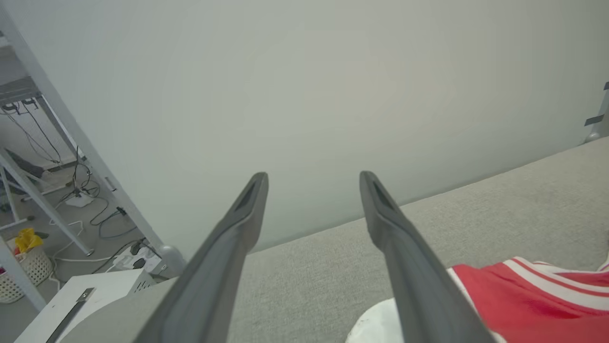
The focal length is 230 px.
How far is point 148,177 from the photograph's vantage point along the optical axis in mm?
474

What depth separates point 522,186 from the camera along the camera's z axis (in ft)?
1.100

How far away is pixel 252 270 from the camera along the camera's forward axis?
0.308 metres

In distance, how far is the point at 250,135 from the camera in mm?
457

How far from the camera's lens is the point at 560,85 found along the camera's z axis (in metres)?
0.488

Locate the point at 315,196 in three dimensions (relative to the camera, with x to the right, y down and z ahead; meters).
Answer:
(0.027, 0.078, 0.547)

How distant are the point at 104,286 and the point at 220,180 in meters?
0.473

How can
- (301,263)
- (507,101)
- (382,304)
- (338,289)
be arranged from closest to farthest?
(382,304), (338,289), (301,263), (507,101)

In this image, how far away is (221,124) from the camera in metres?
0.439

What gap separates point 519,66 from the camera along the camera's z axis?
1.486 ft

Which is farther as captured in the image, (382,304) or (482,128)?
(482,128)

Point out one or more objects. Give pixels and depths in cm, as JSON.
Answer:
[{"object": "pale wall", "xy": [305, 95], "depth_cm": 43.2}, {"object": "garment", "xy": [524, 305], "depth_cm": 18.7}]

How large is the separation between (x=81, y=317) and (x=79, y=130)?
0.461 m

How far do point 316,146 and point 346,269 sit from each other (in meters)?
0.268

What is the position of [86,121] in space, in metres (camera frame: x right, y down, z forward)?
(-0.392, -0.077, 0.405)

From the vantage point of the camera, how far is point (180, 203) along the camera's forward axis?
51.2cm

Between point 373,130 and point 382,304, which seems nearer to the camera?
point 382,304

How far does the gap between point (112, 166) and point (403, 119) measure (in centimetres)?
59.5
